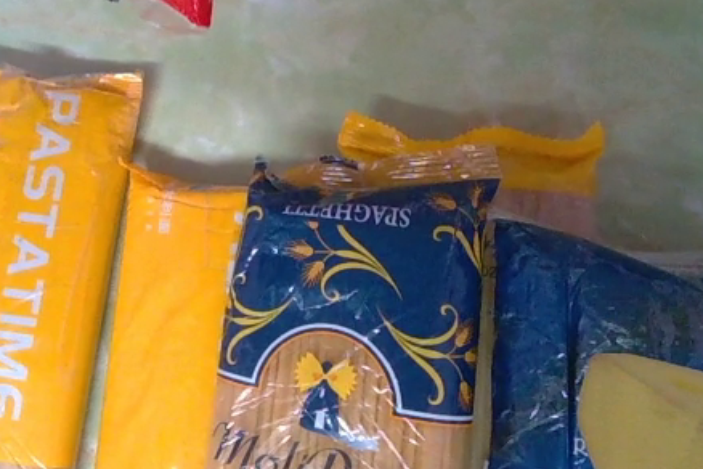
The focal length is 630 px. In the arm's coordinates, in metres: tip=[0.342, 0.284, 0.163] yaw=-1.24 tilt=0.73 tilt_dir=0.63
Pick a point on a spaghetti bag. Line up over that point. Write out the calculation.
Spaghetti bag: pixel (342, 421)
Going straight down, the gripper lands at: (355, 354)
Error right in the picture ~ -0.005 m
Error up in the picture ~ -0.020 m
Picture right, in the arm's axes = (cos(yaw), sin(yaw)) = (cos(-1.24), sin(-1.24)) = (0.325, -0.946)
Picture up, in the arm's axes = (-sin(yaw), cos(yaw)) = (0.946, 0.325)
Move = error right * picture right + error up * picture up = -0.005 * (0.325, -0.946) + (-0.020) * (0.946, 0.325) = (-0.021, -0.002) m
Target = tip + move = (0.342, 0.284) + (-0.021, -0.002) = (0.321, 0.282) m
Length of the move = sqrt((-0.021)**2 + (-0.002)**2) = 0.021 m
Lined up already (within 0.02 m)? 0.021 >= 0.02, so no
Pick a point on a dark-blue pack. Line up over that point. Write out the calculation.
Dark-blue pack: pixel (573, 301)
Going straight down, the gripper lands at: (355, 354)
Error right in the picture ~ 0.061 m
Error up in the picture ~ 0.013 m
Picture right, in the arm's axes = (cos(yaw), sin(yaw)) = (cos(-1.24), sin(-1.24)) = (0.325, -0.946)
Picture up, in the arm's axes = (-sin(yaw), cos(yaw)) = (0.946, 0.325)
Move = error right * picture right + error up * picture up = 0.061 * (0.325, -0.946) + 0.013 * (0.946, 0.325) = (0.032, -0.053) m
Target = tip + move = (0.342, 0.284) + (0.032, -0.053) = (0.374, 0.231) m
Length of the move = sqrt(0.032**2 + (-0.053)**2) = 0.062 m
Lined up already (within 0.02 m)? 0.062 >= 0.02, so no
